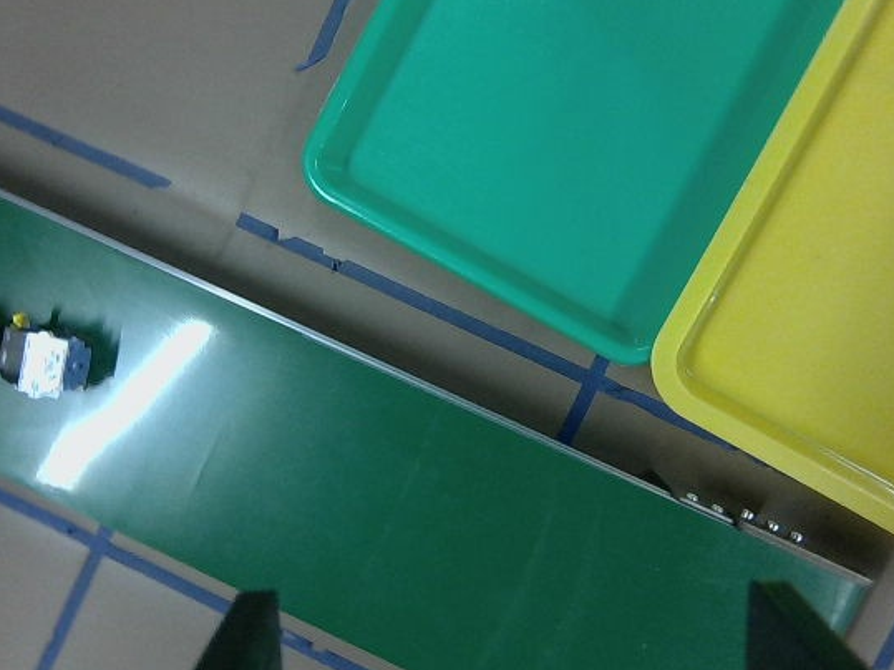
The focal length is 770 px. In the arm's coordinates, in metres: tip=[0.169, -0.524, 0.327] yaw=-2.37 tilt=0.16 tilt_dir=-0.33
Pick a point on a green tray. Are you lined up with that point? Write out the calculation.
Green tray: at (553, 110)
Where the gripper would land: (509, 444)
Gap right in the image ≈ 0.031 m
Gap up in the image ≈ 0.198 m
Image right, in the arm's axes = (cos(yaw), sin(yaw)) = (cos(-2.37), sin(-2.37)) = (-0.717, -0.697)
Image up, in the arm's axes = (-sin(yaw), cos(yaw)) = (0.697, -0.717)
Move = gap right × image right + gap up × image up = 0.031 × (-0.717, -0.697) + 0.198 × (0.697, -0.717) = (0.116, -0.164) m
New position = tip + move = (0.169, -0.524) + (0.116, -0.164) = (0.285, -0.688) m
Length of the move = √(0.116² + (-0.164)²) = 0.201 m
Lined up (within 0.02 m)? 0.201 ≥ 0.02, so no
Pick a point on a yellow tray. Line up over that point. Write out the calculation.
Yellow tray: at (818, 342)
Where the gripper would land: (509, 444)
Gap right in the image ≈ 0.189 m
Gap up in the image ≈ 0.052 m
Image right, in the arm's axes = (cos(yaw), sin(yaw)) = (cos(-2.37), sin(-2.37)) = (-0.717, -0.697)
Image up, in the arm's axes = (-sin(yaw), cos(yaw)) = (0.697, -0.717)
Move = gap right × image right + gap up × image up = 0.189 × (-0.717, -0.697) + 0.052 × (0.697, -0.717) = (-0.099, -0.169) m
New position = tip + move = (0.169, -0.524) + (-0.099, -0.169) = (0.070, -0.693) m
Length of the move = √((-0.099)² + (-0.169)²) = 0.196 m
Lined up before the move (within 0.02 m)? 0.196 ≥ 0.02, so no
